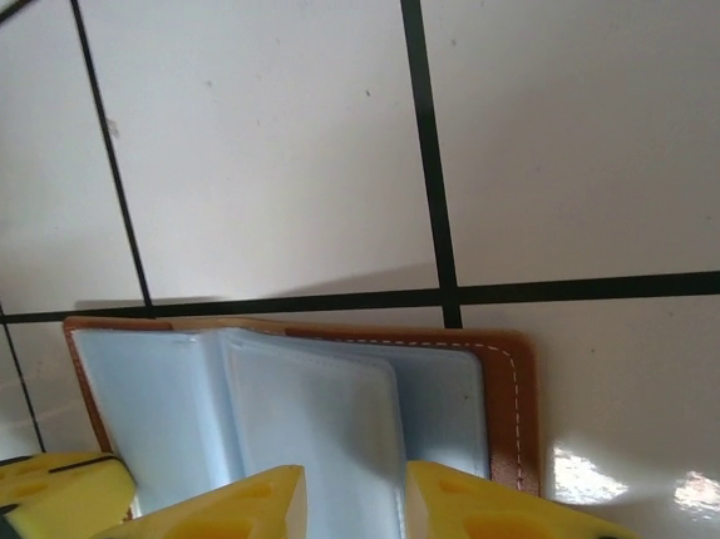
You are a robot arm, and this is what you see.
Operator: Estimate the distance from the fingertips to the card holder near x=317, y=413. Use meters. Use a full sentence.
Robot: The distance from the fingertips to the card holder near x=317, y=413 is 0.020 m.
